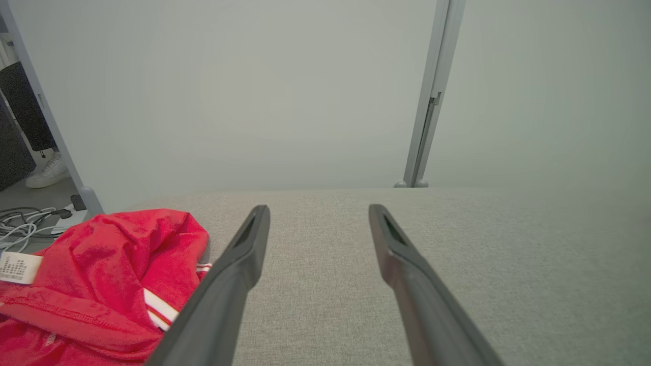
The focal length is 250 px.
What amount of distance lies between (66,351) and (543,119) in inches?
42.19

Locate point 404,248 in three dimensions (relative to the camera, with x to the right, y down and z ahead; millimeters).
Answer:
(26, 18, 82)

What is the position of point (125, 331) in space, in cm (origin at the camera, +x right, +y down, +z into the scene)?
(-15.9, 10.9, 19.0)

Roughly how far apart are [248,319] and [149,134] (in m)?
0.66

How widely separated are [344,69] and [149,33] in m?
0.46

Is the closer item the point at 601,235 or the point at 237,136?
the point at 601,235

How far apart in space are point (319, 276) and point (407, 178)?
0.60 m

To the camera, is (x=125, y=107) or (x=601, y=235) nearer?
(x=601, y=235)

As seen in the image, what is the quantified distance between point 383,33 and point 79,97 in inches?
30.69

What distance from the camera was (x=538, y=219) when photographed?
37.8 cm

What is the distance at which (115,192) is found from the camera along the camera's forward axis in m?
0.75

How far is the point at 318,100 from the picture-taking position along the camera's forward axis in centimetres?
65.3

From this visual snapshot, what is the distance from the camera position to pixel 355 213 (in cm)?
38.4

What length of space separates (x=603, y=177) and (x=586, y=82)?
0.38 m

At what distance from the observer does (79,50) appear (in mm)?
551

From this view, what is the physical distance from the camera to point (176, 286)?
224mm

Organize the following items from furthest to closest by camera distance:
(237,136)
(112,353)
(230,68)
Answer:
(237,136) > (230,68) > (112,353)

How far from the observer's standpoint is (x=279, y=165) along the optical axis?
73.7 centimetres

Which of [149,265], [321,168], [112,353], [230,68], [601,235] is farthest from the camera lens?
[321,168]

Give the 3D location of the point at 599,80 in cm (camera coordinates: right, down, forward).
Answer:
(78.4, -32.9, 66.3)

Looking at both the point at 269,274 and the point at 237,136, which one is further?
the point at 237,136

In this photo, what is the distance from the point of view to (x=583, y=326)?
0.718 feet

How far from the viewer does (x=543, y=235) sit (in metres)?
0.34
